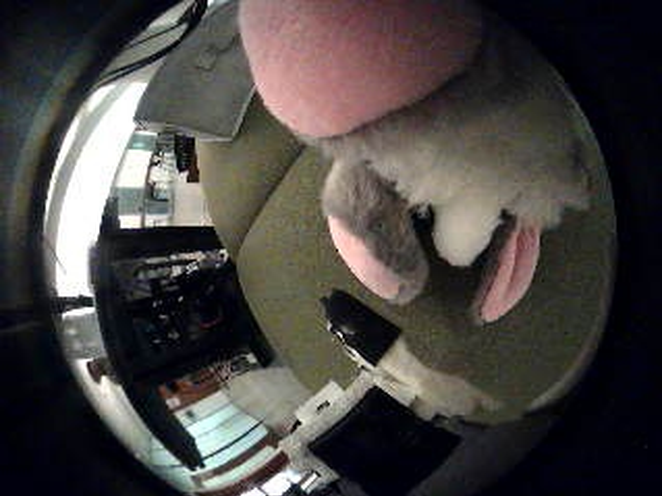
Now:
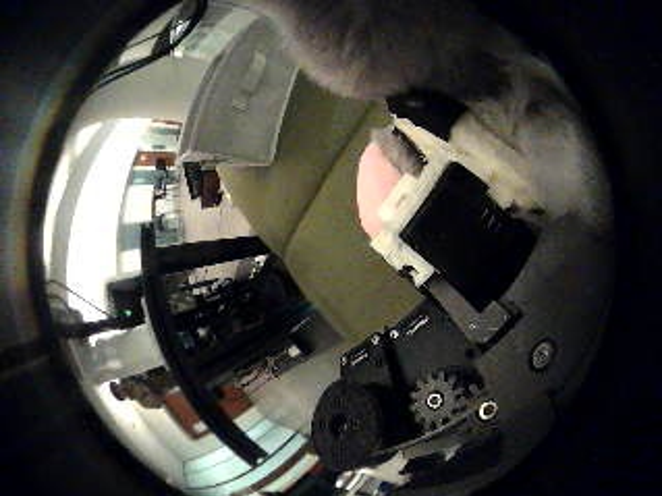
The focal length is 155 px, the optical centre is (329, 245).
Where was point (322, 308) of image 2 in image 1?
[269, 337]
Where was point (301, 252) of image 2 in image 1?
[251, 262]
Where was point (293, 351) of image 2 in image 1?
[250, 359]
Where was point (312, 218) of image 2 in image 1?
[264, 222]
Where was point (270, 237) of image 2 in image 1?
[224, 235]
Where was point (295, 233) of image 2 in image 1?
[246, 236]
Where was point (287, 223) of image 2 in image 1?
[239, 220]
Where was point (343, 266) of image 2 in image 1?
[294, 299]
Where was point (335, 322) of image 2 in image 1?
[282, 357]
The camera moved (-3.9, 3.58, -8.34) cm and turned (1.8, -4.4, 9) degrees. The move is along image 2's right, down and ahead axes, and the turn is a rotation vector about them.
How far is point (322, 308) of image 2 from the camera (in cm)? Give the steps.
In image 1: (269, 337)
Lens distortion: too large to triangulate
Estimated depth ≈ 29.5 cm
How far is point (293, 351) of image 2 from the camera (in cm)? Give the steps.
In image 1: (250, 359)
Lens distortion: too large to triangulate
Estimated depth ≈ 51.0 cm
